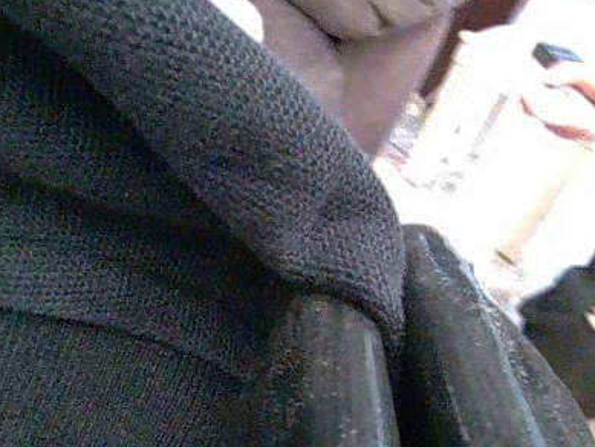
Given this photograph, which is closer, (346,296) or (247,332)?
(346,296)

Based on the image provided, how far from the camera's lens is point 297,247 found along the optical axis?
0.07 m

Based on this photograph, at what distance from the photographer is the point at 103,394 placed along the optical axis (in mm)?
96

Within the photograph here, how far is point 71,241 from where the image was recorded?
0.292 feet

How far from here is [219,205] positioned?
7.1 cm

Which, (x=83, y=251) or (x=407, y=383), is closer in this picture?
(x=407, y=383)

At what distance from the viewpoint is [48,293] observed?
3.50 inches

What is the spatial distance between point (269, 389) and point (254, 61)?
0.03m

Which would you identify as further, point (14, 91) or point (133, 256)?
point (133, 256)

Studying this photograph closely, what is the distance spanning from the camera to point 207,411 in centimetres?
9.7

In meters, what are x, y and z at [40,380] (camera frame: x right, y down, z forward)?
(-0.040, 0.024, 0.094)

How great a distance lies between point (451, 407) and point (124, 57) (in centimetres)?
4.6

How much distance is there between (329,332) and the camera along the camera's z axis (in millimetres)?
63

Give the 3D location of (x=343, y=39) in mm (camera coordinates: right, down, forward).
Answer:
(60, -242, 841)

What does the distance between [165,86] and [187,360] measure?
47mm

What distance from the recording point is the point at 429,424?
6.0 centimetres

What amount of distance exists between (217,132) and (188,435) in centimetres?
5.5

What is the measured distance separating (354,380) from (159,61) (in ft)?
0.12

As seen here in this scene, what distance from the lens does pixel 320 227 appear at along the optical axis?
0.07m

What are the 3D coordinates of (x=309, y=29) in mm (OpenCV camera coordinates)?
(16, -252, 833)
